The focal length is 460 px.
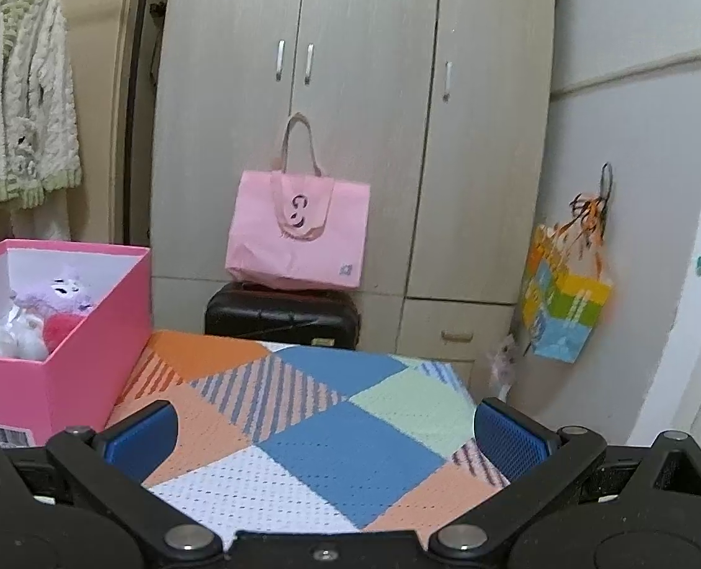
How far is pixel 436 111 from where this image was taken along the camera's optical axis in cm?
113.2

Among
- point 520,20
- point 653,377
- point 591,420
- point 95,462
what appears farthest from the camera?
point 520,20

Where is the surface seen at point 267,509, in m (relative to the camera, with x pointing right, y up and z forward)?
(-0.057, -0.160, 0.297)

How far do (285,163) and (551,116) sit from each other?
2.565 ft

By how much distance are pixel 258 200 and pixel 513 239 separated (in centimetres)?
70.8

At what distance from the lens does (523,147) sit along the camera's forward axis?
3.863 ft

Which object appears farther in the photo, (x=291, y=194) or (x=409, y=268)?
(x=409, y=268)

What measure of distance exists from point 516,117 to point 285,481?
1140mm

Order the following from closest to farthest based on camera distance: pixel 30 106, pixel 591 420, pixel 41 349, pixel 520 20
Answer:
pixel 41 349, pixel 591 420, pixel 30 106, pixel 520 20

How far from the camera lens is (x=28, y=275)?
1.556ft

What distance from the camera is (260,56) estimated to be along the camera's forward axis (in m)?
1.051

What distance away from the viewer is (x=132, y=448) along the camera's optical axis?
0.314 feet

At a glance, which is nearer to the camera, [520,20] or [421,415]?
[421,415]

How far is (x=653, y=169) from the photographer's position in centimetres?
71.9

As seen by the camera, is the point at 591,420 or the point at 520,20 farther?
the point at 520,20

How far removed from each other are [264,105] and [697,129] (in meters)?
0.963

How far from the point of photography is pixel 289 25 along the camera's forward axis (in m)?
1.033

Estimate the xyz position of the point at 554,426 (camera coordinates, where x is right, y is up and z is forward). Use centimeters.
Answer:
(49.3, -33.4, 99.4)

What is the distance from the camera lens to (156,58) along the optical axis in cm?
128.5

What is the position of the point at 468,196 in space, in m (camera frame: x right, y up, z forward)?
(0.319, 0.238, 1.207)

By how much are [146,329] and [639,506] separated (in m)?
0.529

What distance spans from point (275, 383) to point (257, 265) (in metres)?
0.618

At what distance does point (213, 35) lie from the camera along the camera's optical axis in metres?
1.021
